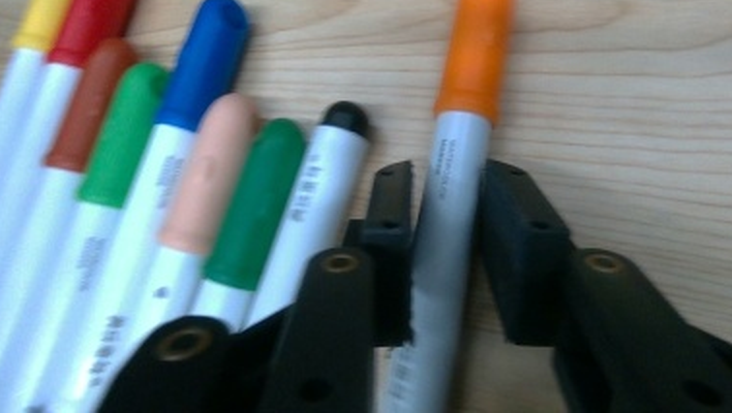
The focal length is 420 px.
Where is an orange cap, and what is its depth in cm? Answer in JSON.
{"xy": [479, 41], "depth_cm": 10.6}
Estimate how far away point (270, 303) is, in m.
0.105
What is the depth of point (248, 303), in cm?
10.9
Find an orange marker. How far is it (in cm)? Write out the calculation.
Position in the image: (423, 365)
Opposite edges: (427, 185), (476, 193)
Size in pixels = √((476 - 427)² + (193 - 185)²) = 50 px
True size ≈ 1.1 cm
Depth = focal length × true size / size in pixels = 420 × 1.1 / 50 = 9.2 cm
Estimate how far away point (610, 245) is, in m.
0.104
